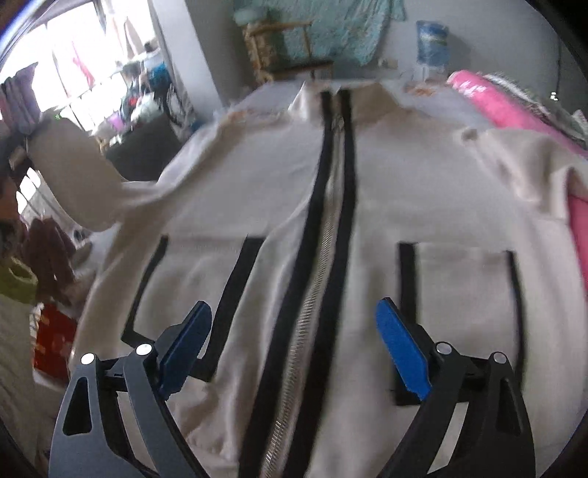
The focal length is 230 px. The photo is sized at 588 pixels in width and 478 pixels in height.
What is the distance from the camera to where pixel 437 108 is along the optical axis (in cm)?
33.7

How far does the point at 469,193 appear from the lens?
17.6 centimetres

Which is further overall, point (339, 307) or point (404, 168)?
point (404, 168)

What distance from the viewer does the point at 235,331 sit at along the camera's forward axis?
6.13 inches

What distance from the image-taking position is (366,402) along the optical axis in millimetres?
112

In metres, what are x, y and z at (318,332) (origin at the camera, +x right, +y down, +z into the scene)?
(0.018, 0.061, 0.145)

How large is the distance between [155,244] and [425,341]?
263 millimetres

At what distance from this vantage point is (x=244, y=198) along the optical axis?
236mm

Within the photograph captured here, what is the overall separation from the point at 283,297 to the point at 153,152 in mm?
1462

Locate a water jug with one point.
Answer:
(431,40)

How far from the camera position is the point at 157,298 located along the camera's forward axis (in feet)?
0.615

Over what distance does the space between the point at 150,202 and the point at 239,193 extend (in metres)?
0.128

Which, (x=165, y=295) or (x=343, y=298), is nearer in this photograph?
(x=343, y=298)

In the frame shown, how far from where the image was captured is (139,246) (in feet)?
0.751

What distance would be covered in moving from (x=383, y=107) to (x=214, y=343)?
1.224 ft

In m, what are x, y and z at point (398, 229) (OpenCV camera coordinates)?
(0.091, -0.011, 0.177)

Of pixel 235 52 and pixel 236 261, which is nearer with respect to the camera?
pixel 236 261

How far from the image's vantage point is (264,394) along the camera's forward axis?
0.125 m
